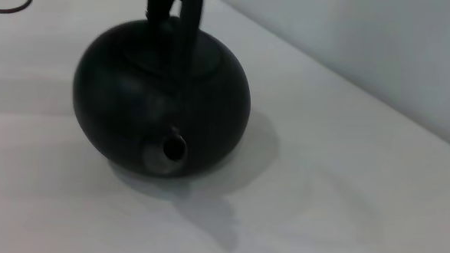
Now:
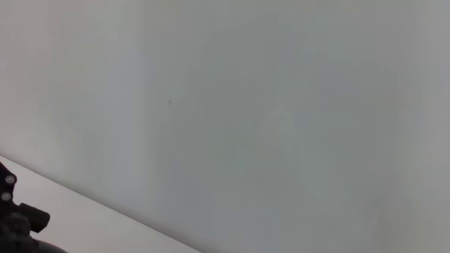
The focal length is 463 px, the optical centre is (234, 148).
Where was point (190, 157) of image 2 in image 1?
out of view
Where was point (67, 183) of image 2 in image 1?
[237, 5]
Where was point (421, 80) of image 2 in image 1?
out of view
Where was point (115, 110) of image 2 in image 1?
out of view
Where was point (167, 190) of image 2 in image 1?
[356, 25]
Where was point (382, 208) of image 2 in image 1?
out of view
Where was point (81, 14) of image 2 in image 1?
out of view
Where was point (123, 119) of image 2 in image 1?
out of view
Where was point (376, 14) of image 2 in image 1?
out of view
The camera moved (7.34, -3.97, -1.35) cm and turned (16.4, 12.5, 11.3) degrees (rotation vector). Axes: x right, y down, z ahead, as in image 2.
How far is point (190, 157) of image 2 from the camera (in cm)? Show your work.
In image 1: out of view, so can't triangulate
Depth by eye ~ 45.0 cm
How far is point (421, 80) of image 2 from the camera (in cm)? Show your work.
In image 1: out of view, so can't triangulate
Depth by eye ~ 29.8 cm
